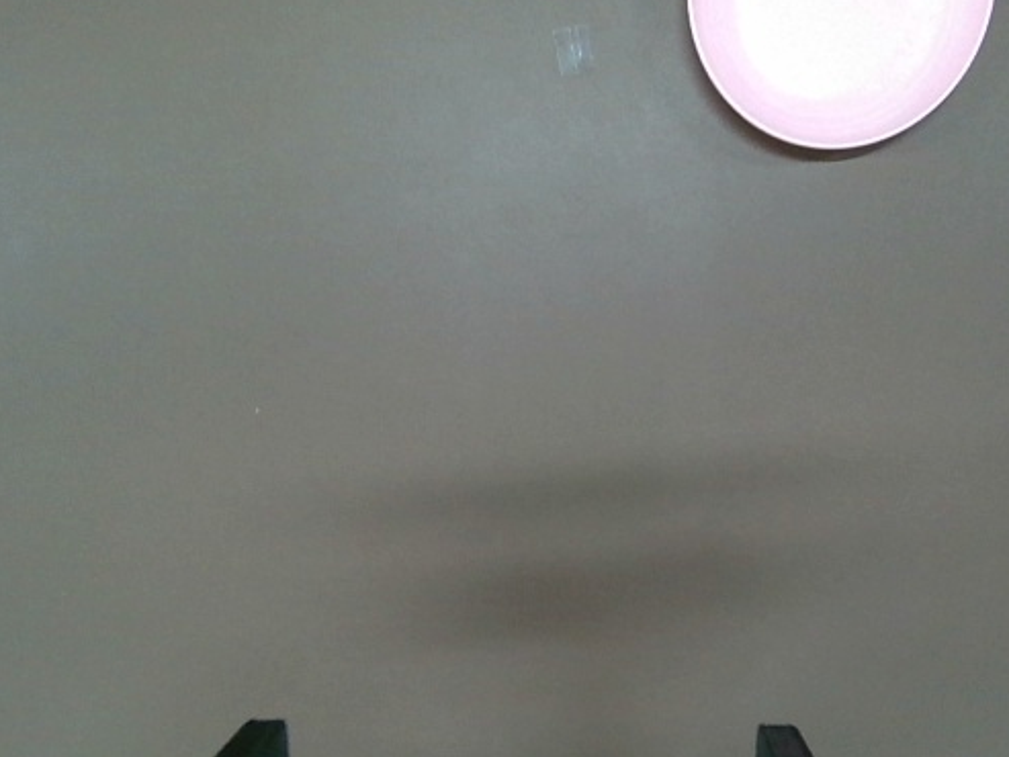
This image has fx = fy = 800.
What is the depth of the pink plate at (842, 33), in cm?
51.9
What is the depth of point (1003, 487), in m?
0.597
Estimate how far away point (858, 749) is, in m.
0.644
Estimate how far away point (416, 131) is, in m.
0.556
